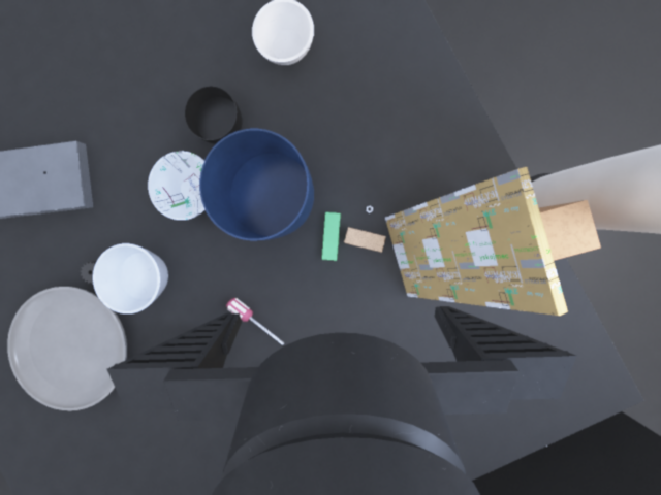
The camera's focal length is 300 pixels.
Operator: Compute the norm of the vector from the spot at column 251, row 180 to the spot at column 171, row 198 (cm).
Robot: 13.2
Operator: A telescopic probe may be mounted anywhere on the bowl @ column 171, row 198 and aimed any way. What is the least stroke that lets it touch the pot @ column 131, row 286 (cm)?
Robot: 6.1
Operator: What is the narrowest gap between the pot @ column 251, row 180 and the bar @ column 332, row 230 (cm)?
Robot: 2.4
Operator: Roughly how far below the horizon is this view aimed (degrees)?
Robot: 86
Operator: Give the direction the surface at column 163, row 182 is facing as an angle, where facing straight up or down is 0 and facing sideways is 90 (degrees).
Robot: 46
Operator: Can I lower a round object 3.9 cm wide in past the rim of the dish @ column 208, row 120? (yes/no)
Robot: yes
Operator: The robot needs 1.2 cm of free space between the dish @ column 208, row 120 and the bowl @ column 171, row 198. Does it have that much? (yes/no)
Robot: yes
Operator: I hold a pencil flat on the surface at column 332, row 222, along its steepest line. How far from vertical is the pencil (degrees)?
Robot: 90
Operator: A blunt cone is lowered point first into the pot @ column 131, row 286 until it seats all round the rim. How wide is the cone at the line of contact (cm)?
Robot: 10.2
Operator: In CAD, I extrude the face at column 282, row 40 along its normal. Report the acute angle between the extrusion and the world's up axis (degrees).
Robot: 0
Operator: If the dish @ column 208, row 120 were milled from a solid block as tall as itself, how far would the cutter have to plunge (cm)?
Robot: 2.9
